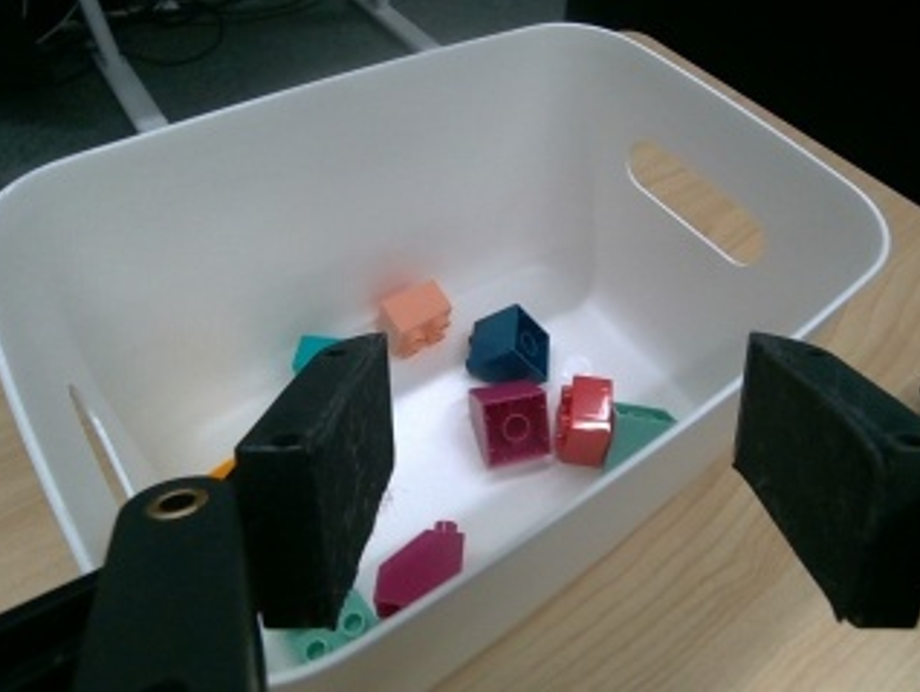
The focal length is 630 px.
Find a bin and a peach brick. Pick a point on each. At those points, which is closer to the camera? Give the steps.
Bin: at (820, 201), depth ≈ 23.6 cm
Peach brick: at (415, 311), depth ≈ 31.8 cm
Depths: 23.6 < 31.8
Answer: bin
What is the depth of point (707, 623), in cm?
27.4
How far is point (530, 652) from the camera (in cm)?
26.0
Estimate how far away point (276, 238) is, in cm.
26.5
